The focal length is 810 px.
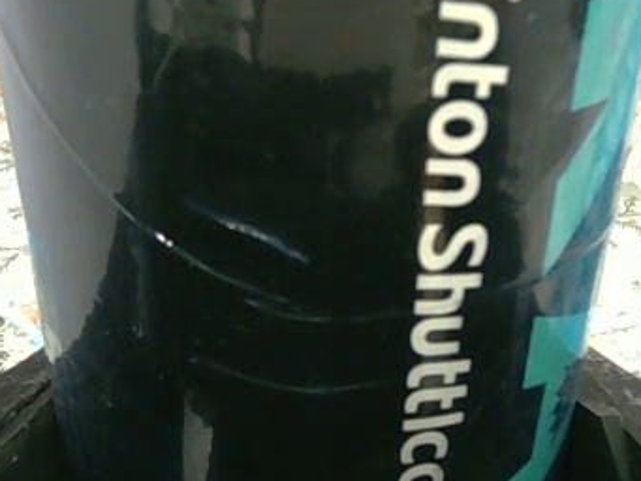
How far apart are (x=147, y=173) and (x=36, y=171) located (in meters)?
0.016

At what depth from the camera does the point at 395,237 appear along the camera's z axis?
65 mm

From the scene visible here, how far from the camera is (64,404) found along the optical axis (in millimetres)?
92

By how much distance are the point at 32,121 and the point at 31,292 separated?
0.413 m

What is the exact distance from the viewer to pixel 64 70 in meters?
0.066

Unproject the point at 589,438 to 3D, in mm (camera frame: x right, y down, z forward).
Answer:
(33, 25, 100)

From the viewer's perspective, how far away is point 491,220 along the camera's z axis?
0.067 m

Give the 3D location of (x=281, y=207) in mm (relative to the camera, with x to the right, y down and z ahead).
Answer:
(-3, -3, 64)

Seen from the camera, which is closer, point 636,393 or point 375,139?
point 375,139

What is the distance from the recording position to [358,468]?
75 mm

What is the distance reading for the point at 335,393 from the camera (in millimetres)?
71

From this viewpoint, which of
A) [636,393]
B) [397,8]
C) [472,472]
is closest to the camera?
[397,8]

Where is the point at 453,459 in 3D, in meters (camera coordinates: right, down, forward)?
(0.013, 0.021, 0.078)

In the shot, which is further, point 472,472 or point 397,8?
point 472,472

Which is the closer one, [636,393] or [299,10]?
[299,10]

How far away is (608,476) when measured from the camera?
95 mm

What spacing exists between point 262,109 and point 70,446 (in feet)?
0.181

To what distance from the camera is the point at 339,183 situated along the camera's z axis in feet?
0.205

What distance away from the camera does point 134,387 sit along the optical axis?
3.05 inches

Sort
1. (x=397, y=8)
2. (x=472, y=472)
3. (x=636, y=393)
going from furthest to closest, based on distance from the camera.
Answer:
1. (x=636, y=393)
2. (x=472, y=472)
3. (x=397, y=8)

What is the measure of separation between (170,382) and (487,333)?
2.9cm
